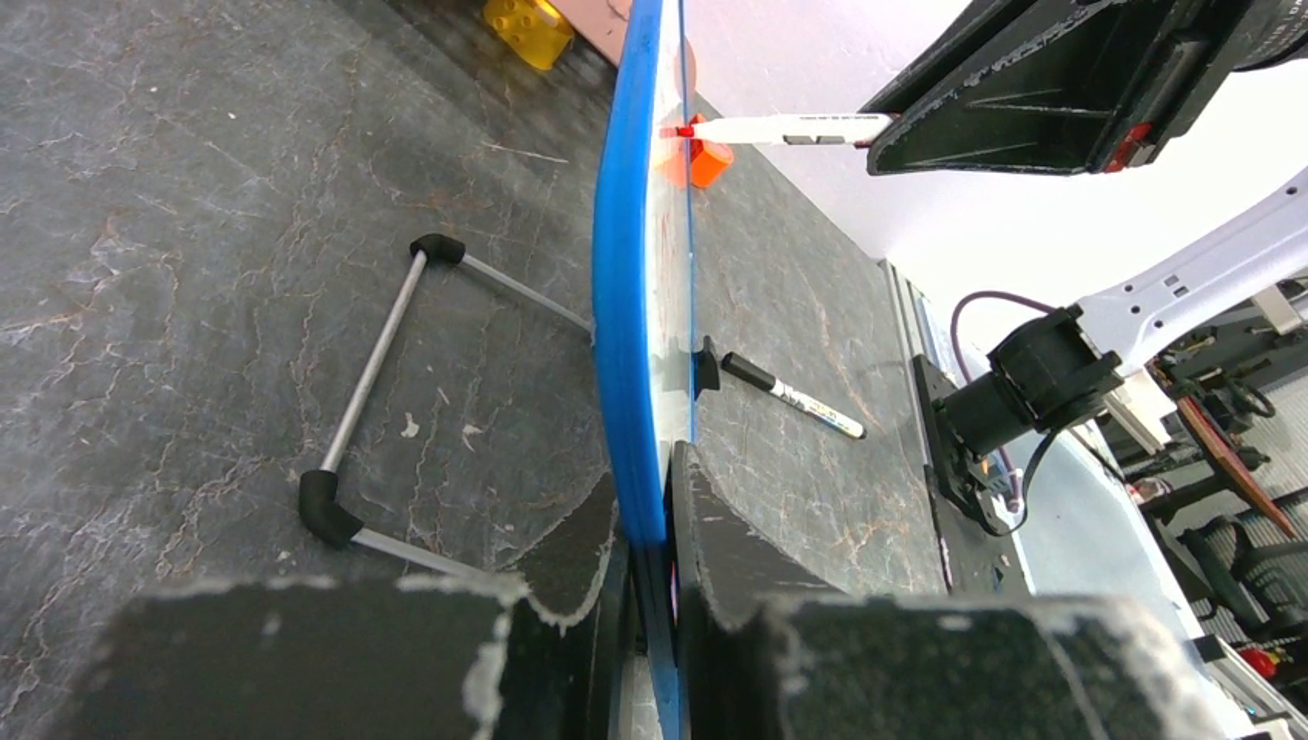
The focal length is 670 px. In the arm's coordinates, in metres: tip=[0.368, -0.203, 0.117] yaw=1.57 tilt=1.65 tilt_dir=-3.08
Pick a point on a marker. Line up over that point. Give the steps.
Marker: pixel (738, 366)
Spot straight below the gripper: (451, 632)
Error right in the picture ~ 0.145 m
Error up in the picture ~ 0.214 m
Picture right, in the arm's axes = (cos(yaw), sin(yaw)) = (cos(1.57), sin(1.57)) = (0.001, 1.000)
Picture up, in the arm's axes = (-sin(yaw), cos(yaw)) = (-1.000, 0.001)
Move = error right * picture right + error up * picture up = 0.145 * (0.001, 1.000) + 0.214 * (-1.000, 0.001) = (-0.214, 0.145) m
Goal = tip + move = (0.368, -0.203) + (-0.214, 0.145) = (0.154, -0.058) m
Distance to move = sqrt((-0.214)**2 + 0.145**2) = 0.258 m
Lined up before the move (within 0.02 m)? 0.258 >= 0.02, so no
